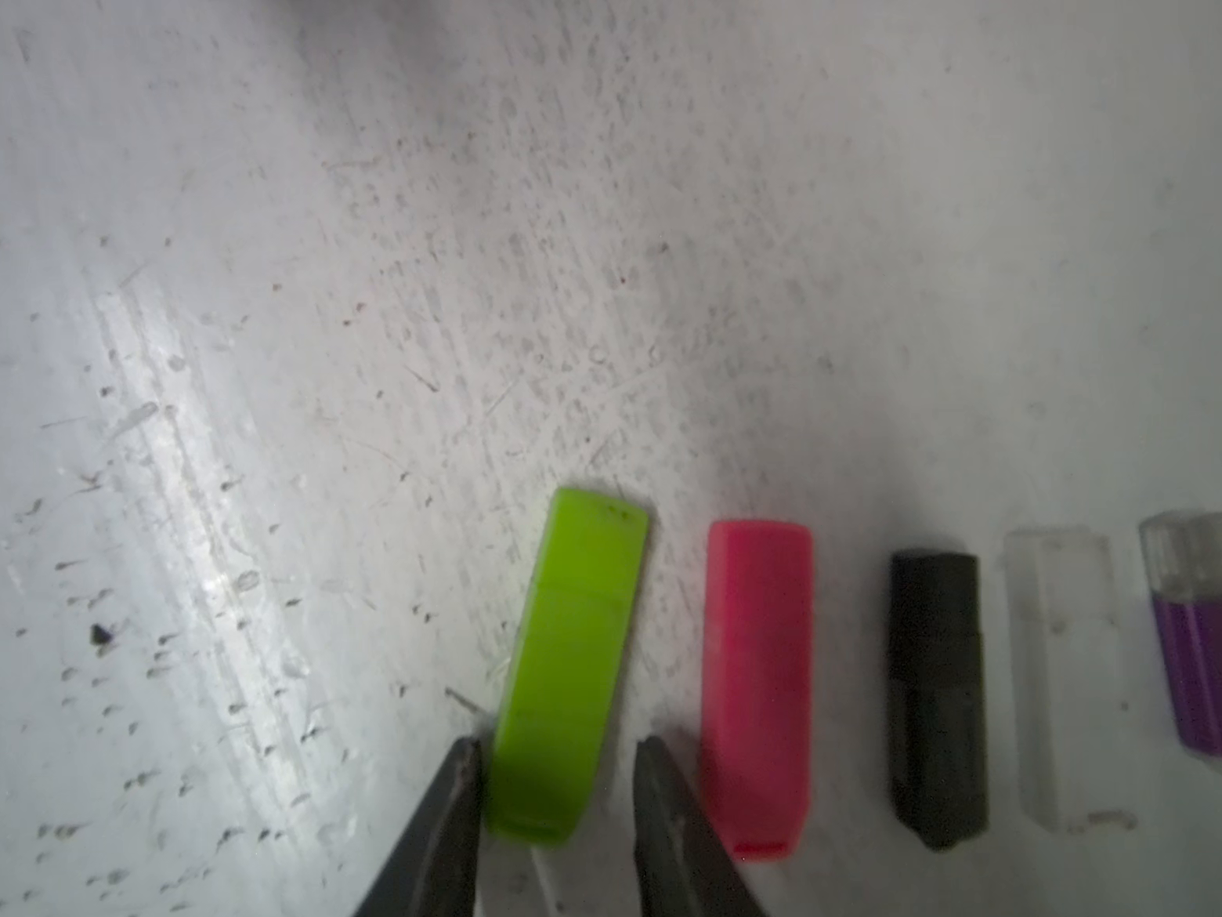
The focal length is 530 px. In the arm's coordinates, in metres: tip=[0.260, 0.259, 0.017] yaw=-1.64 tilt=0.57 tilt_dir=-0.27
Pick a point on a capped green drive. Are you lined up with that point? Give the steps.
Capped green drive: at (573, 658)
Where the gripper would land: (560, 767)
Error right in the picture ≈ 0.002 m
Error up in the picture ≈ 0.019 m
Picture right, in the arm's axes = (cos(yaw), sin(yaw)) = (cos(-1.64), sin(-1.64)) = (-0.069, -0.998)
Picture up, in the arm's axes = (-sin(yaw), cos(yaw)) = (0.998, -0.069)
Move = error right × picture right + error up × picture up = 0.002 × (-0.069, -0.998) + 0.019 × (0.998, -0.069) = (0.019, -0.003) m
Goal = tip + move = (0.260, 0.259) + (0.019, -0.003) = (0.279, 0.256) m
Length of the move = √(0.019² + (-0.003)²) = 0.019 m
Lined up (within 0.02 m)? 0.019 < 0.02, so yes
